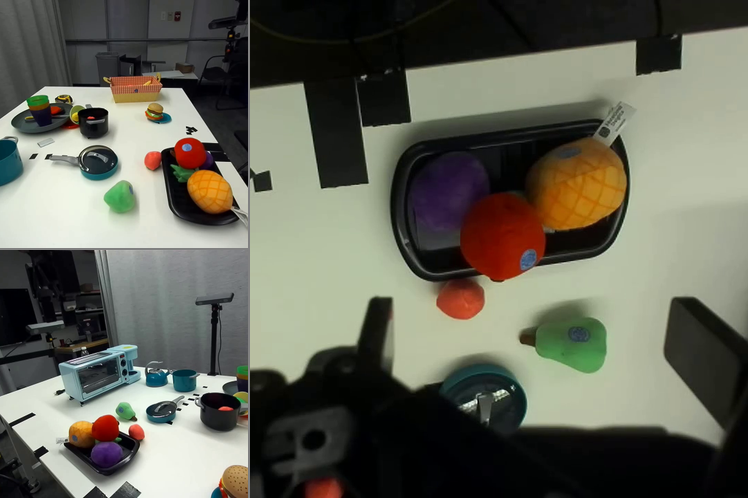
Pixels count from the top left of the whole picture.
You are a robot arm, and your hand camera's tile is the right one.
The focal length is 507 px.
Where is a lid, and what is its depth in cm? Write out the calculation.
Position in the image: (505, 404)
Edge pixels: (453, 371), (525, 414)
Span in pixels = √((525 − 453)² + (414 − 371)²) = 84 px
Physical span ≈ 10.8 cm
Depth = focal length × physical span ÷ span in pixels = 507 × 10.8 ÷ 84 = 65.2 cm
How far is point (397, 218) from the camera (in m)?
0.521
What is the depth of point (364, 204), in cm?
54.0
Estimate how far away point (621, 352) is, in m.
0.661
